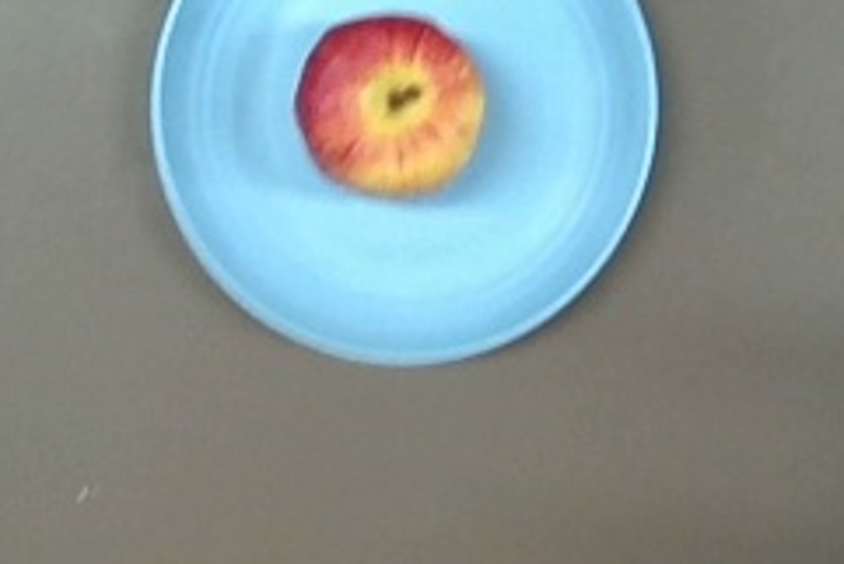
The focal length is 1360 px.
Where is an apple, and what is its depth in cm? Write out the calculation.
Location: (386, 85)
Endpoints: (295, 105), (485, 105)
Apparent size = 485 − 295 = 190 px
Physical size ≈ 6.9 cm
Depth = focal length × physical size / apparent size = 1360 × 6.9 / 190 = 49.4 cm
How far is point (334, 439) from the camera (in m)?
0.583
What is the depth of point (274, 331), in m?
0.575
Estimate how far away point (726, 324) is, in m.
0.573
